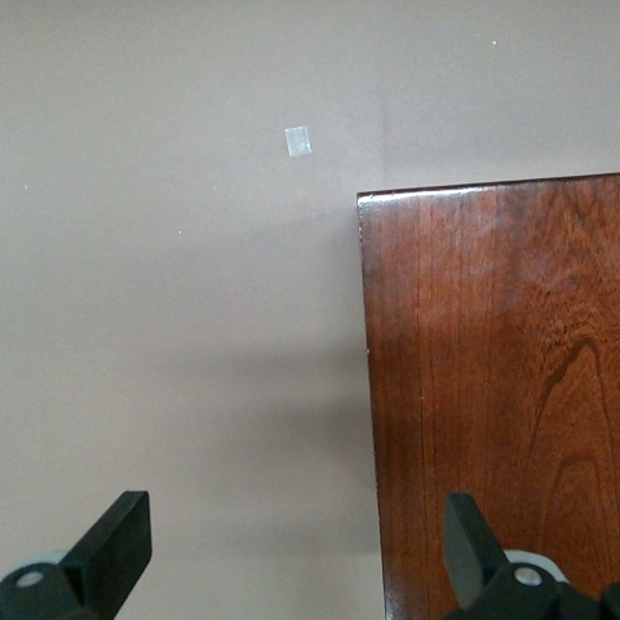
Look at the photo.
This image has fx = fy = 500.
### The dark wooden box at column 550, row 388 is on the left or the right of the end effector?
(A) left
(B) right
(B)

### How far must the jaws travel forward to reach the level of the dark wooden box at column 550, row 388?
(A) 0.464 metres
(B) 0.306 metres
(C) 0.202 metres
(C)

